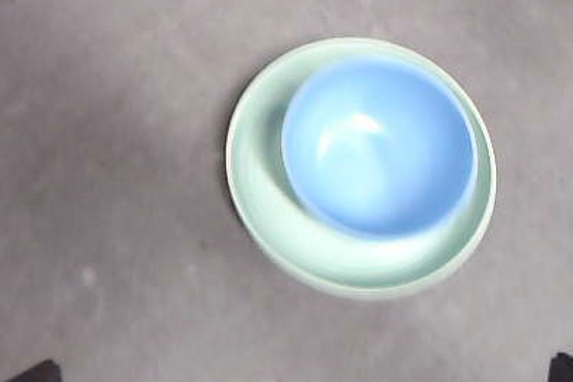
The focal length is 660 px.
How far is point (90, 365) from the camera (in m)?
0.437
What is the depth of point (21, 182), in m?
0.468
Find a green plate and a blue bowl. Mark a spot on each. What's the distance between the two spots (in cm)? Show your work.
Green plate: pixel (341, 263), depth ≈ 47.1 cm
Blue bowl: pixel (379, 154), depth ≈ 50.4 cm
Gap across the image ≈ 8.7 cm
Depth gap = 50.4 - 47.1 = 3.3 cm
Total distance = sqrt(gap across the image^2 + depth gap^2) = sqrt(8.7^2 + 3.3^2) = 9.3 cm
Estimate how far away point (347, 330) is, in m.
0.465
